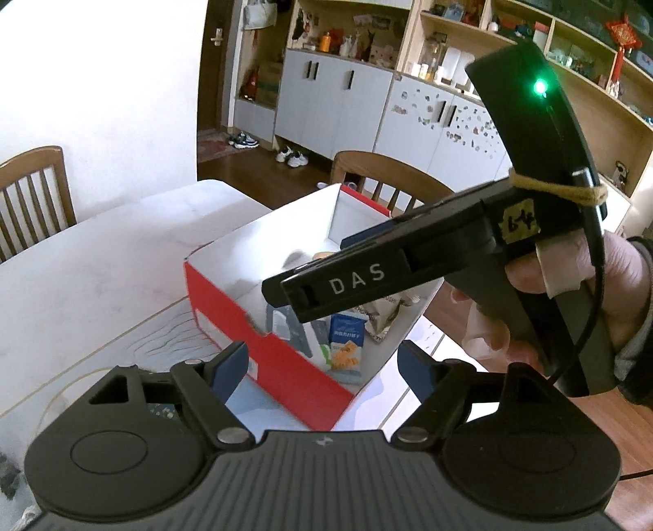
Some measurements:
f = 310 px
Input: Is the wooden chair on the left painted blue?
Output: No, that chair is brown.
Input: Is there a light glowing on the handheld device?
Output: Yes, a green light is lit near its top.
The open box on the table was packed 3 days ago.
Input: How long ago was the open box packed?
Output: 3 days ago
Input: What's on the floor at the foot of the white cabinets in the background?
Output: Pairs of shoes
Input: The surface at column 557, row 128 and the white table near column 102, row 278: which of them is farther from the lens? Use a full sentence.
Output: Depth comparison of the surface at column 557, row 128 and the white table near column 102, row 278: the farther is the white table near column 102, row 278.
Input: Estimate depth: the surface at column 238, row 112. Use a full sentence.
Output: The estimated depth of the surface at column 238, row 112 from the camera is 2675mm.
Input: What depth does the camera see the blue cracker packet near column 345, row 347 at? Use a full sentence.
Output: The depth of the blue cracker packet near column 345, row 347 is 350mm.
